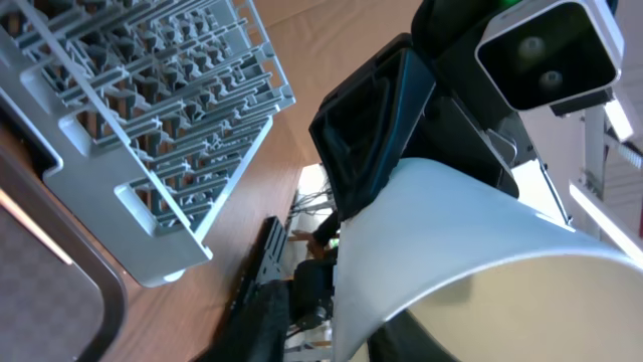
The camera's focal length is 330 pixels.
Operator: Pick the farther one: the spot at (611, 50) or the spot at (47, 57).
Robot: the spot at (47, 57)
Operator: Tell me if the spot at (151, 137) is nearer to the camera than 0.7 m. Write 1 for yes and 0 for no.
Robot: 1
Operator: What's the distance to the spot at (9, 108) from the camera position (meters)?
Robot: 0.259 m
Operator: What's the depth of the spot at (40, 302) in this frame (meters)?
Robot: 0.270 m
